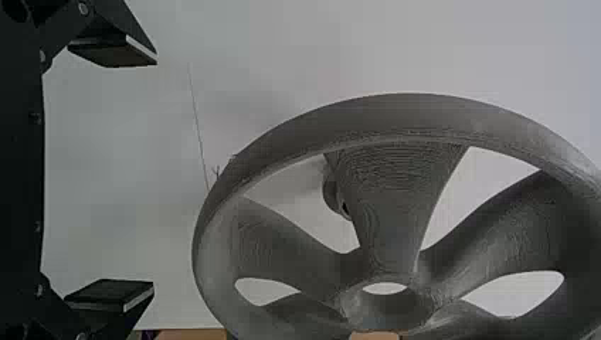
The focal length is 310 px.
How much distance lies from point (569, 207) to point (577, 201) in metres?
0.013

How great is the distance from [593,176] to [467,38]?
11.37 inches

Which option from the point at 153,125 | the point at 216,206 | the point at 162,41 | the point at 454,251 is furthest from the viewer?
the point at 153,125

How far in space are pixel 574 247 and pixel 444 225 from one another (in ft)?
0.891

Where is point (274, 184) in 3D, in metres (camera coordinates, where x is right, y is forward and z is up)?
(-0.037, 0.443, -0.018)

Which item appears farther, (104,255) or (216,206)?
(104,255)

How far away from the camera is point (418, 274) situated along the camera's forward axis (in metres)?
0.209

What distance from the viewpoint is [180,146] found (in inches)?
16.71

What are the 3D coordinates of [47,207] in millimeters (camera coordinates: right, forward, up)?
(-385, 462, -54)

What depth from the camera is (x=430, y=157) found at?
169 mm

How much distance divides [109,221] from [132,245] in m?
0.051

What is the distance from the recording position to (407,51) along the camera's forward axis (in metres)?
0.379

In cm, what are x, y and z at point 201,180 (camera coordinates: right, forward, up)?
(-14.1, 44.2, -1.2)

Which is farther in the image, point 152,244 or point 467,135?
point 152,244

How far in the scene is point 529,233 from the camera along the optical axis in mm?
203

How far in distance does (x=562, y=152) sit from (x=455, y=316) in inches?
6.91

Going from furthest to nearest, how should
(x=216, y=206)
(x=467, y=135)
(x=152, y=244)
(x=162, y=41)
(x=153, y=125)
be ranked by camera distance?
(x=152, y=244), (x=153, y=125), (x=162, y=41), (x=216, y=206), (x=467, y=135)

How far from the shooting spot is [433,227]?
0.469 meters

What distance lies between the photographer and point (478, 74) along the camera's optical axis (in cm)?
38.7

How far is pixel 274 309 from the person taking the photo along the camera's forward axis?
29.2 cm

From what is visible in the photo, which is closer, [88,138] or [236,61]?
[236,61]

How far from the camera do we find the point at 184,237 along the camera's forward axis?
1.561 feet
